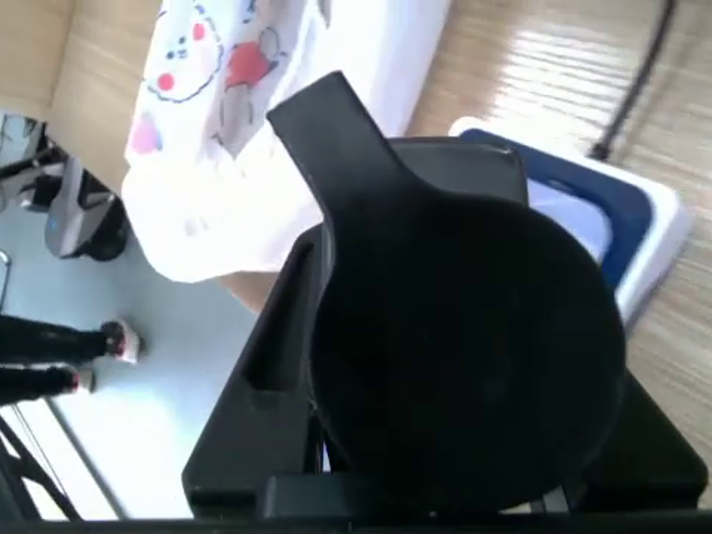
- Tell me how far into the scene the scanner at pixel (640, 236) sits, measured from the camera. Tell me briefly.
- 16.1 cm from the camera.
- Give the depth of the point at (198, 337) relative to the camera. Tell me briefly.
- Depth: 155.2 cm.
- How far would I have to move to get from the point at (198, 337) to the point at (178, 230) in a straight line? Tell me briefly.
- Straight line: 130.9 cm.
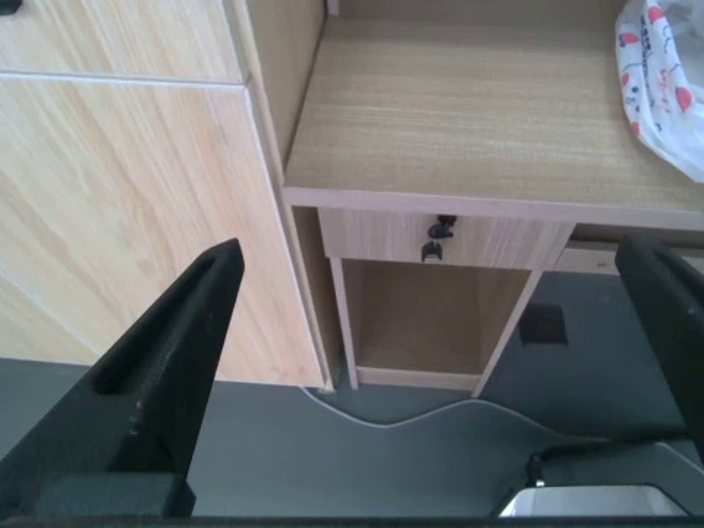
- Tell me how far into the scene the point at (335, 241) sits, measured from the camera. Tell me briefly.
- 58.9 cm from the camera.
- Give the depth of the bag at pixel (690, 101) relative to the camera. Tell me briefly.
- Depth: 44.3 cm.
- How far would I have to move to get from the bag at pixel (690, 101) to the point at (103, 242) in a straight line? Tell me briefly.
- Straight line: 68.9 cm.
